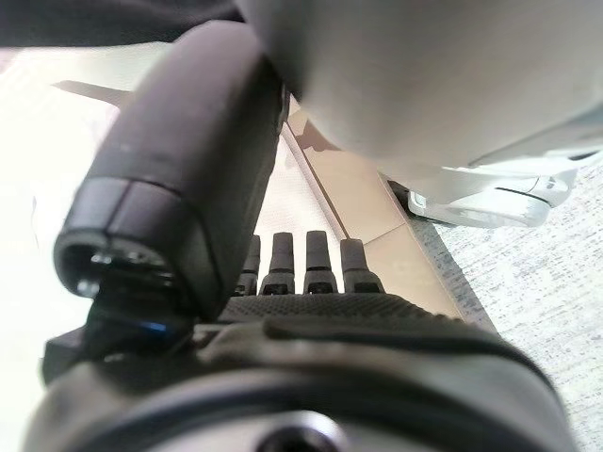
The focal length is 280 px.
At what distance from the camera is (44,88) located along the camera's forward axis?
32.6 cm

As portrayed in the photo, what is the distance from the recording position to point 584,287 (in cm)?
42.8

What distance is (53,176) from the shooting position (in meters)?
0.322

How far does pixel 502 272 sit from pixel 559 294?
0.266 ft

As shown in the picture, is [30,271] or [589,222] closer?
[30,271]

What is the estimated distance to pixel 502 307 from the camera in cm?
47.3

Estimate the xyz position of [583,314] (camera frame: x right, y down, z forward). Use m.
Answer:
(0.470, 0.138, 0.430)

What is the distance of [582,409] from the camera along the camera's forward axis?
43.4 cm

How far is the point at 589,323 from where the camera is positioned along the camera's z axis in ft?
1.401

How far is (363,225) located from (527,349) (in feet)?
1.248

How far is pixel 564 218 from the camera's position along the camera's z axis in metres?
0.435

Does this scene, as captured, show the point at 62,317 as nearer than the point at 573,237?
Yes

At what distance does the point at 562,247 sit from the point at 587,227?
0.043 m

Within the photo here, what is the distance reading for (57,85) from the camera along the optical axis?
0.328 meters

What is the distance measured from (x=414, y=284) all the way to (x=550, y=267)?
0.952ft

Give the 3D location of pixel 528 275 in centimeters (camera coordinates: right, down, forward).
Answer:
(40.2, 8.2, 45.7)

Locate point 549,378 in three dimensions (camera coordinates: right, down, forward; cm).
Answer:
(43.6, 24.7, 45.0)

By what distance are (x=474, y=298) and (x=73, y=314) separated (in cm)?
57.3

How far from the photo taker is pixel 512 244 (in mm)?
465

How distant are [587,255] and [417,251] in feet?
1.041

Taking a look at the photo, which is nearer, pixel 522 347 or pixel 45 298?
pixel 45 298
